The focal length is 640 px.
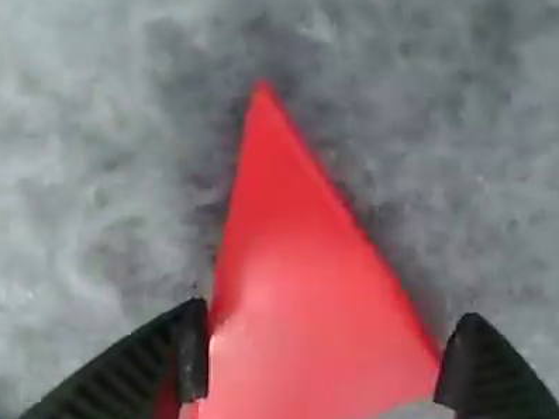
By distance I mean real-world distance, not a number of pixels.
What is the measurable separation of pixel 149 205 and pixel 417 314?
0.175 ft

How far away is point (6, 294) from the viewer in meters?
0.130

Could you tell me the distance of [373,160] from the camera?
11.7 cm

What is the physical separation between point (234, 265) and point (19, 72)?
0.166 ft

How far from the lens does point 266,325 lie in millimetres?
118

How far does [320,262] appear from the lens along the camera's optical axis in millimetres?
112

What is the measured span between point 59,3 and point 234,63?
0.030 m

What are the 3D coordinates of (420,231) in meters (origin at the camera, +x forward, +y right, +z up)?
(0.122, 0.026, -0.004)

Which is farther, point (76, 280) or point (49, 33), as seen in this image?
point (76, 280)

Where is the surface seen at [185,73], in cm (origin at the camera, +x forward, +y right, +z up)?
(10.9, -1.6, 2.3)

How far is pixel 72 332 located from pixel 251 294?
4.4 centimetres

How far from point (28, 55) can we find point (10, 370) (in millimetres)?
71

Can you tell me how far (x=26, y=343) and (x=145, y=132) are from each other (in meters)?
0.057

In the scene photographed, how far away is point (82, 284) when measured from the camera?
0.420ft

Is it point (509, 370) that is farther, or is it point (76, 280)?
point (76, 280)

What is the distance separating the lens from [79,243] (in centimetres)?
12.4

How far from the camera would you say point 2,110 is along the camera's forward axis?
11.3cm

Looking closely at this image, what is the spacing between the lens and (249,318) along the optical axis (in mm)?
118

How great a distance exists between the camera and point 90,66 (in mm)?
109

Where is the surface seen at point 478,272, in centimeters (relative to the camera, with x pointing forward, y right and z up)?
(12.6, 3.8, -1.2)
